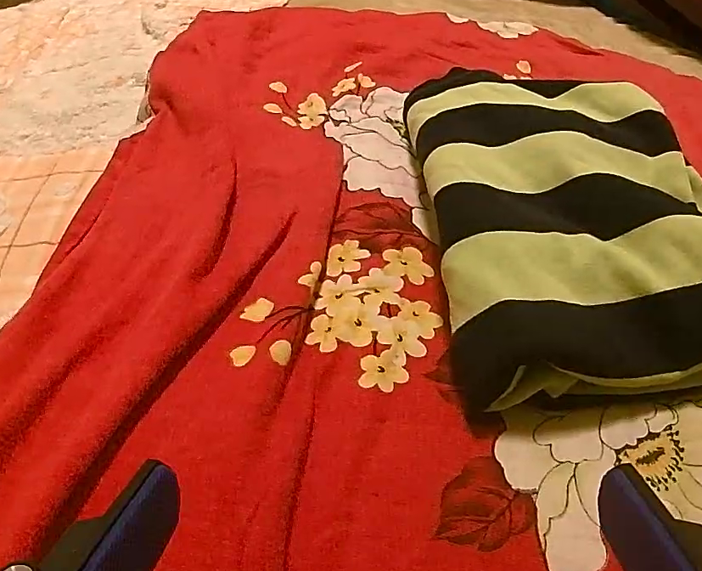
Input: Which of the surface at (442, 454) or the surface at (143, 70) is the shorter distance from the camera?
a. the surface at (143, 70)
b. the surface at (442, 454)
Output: b
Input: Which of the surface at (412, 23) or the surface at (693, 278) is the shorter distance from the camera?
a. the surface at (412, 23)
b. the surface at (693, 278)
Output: b
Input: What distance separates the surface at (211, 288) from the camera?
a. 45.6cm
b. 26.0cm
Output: b
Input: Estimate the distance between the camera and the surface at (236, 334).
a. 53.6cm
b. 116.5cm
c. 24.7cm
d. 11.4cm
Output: c
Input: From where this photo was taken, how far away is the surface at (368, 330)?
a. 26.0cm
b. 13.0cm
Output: a
